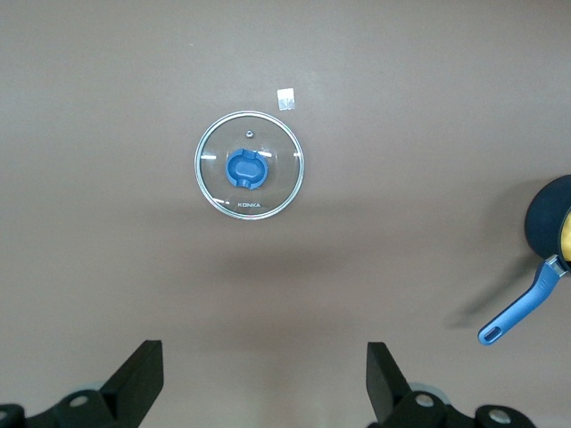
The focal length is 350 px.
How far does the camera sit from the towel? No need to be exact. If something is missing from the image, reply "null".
null

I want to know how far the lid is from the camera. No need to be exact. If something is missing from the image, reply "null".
52 cm

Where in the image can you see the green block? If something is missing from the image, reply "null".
null

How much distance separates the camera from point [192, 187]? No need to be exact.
55 cm

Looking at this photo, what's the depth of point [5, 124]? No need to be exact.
52 cm

